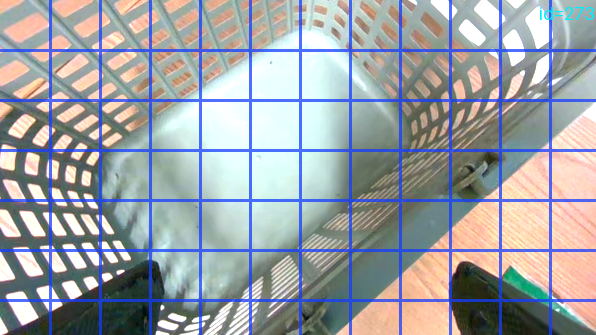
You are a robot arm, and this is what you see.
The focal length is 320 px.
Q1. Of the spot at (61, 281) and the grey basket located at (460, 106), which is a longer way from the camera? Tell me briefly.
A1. Probably the grey basket located at (460, 106).

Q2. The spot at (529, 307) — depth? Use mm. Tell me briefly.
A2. 63 mm.

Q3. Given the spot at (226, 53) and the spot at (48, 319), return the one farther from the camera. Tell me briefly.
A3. The spot at (226, 53) is the more distant one.

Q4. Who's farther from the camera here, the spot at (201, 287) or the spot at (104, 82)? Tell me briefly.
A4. The spot at (201, 287) is deeper.

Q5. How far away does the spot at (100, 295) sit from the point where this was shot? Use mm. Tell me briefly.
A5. Roughly 74 mm.

